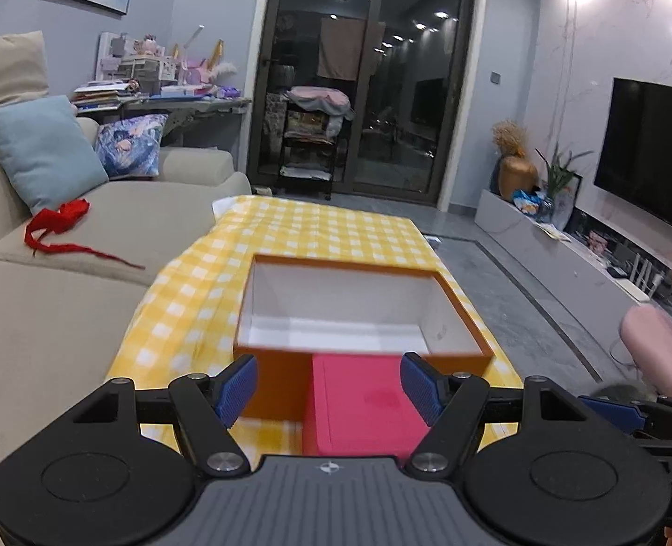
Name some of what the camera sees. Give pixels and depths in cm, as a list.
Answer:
- blue cushion [45, 150]: 75.5 cm
- pink box [365, 400]: 28.7 cm
- beige sofa [47, 292]: 49.6 cm
- red cloth [59, 220]: 65.4 cm
- yellow checked table [309, 232]: 90.2 cm
- patterned cushion [131, 145]: 114.5 cm

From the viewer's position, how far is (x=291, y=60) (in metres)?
2.35

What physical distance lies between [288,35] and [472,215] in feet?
7.03

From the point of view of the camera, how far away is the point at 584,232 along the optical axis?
1809 mm

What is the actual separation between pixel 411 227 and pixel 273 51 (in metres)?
2.13

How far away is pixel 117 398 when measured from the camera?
0.255 ft

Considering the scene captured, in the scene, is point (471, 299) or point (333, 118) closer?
point (471, 299)

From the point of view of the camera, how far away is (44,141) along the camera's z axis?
75.1cm

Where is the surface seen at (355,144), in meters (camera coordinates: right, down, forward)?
(0.162, -1.028, 2.668)

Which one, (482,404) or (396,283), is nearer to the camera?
(482,404)

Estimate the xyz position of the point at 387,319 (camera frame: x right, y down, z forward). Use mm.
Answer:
(86, 77, 576)

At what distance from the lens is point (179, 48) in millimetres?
2035

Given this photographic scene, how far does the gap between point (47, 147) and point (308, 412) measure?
1.12 meters

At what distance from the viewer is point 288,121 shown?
2420 mm

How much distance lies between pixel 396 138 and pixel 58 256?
268.3 centimetres

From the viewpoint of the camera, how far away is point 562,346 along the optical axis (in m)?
1.29

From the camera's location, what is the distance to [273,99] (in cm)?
249.2

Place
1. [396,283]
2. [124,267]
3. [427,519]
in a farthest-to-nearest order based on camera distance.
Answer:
[124,267]
[396,283]
[427,519]
